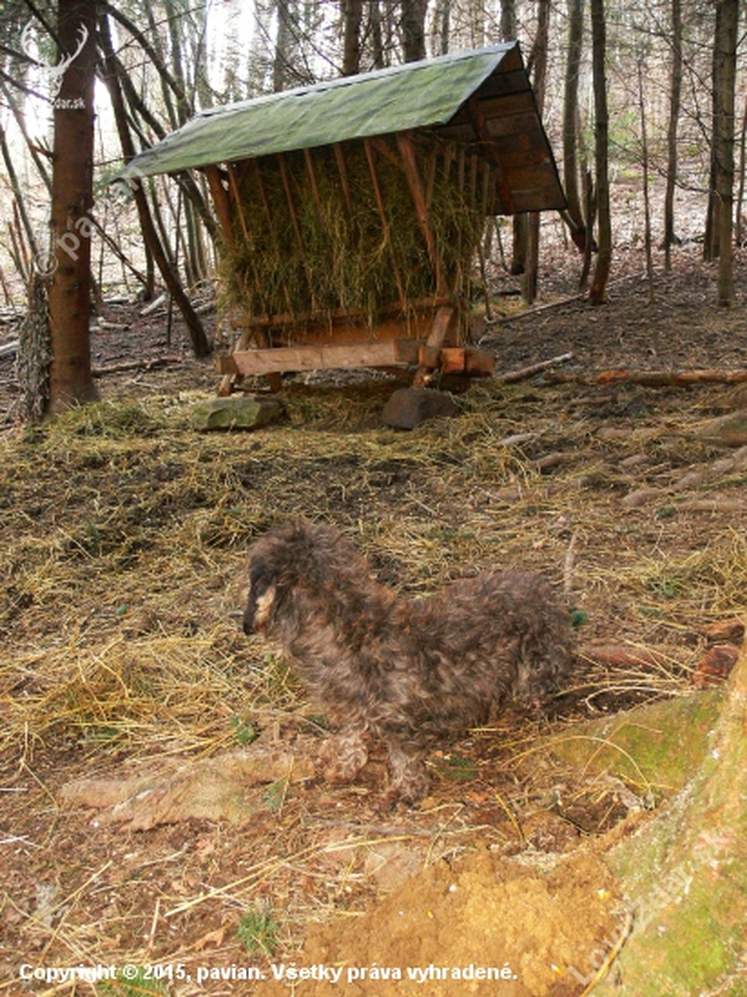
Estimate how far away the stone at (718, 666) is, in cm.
289.8
